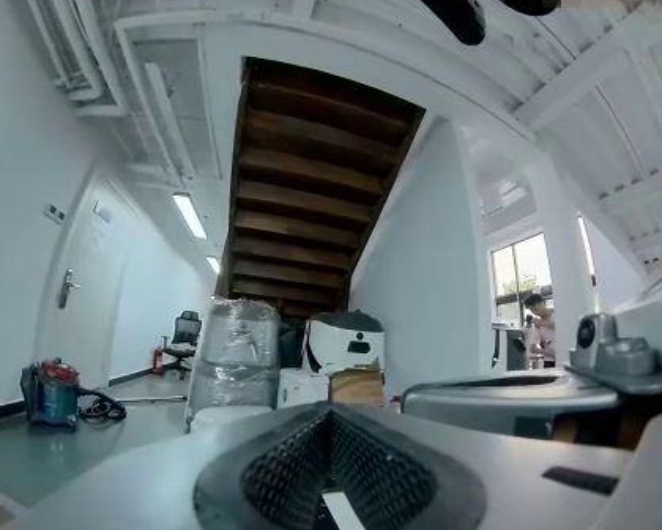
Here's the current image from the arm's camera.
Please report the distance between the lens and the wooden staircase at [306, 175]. about 6.0 ft
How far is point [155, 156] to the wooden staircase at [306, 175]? about 5.3 ft
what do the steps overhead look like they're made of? dark wood
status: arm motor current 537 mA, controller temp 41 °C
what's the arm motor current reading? 537 mA
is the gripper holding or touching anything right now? no, it doesn't look like the gripper is holding or touching anything.
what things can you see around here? stairs, a door, a vacuum cleaner, an office chair, a fire extinguisher, a person
